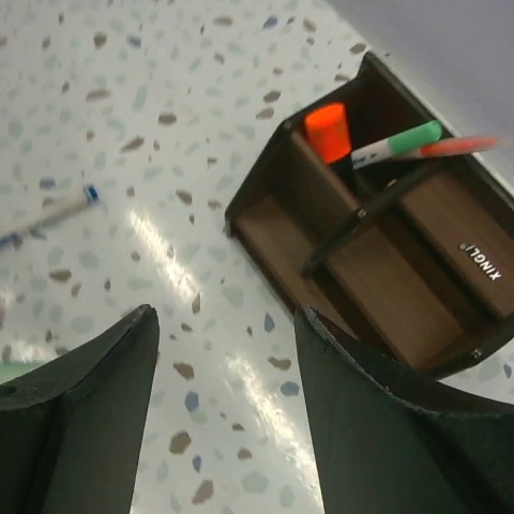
the orange marker @ (328,130) width estimate:
28 mm.
the green-capped pen @ (398,144) depth:
267 mm.
farther from lens, the box @ (381,268) or the reddish pen @ (462,145):
The box.
camera depth of the orange marker @ (328,130):
270 mm.
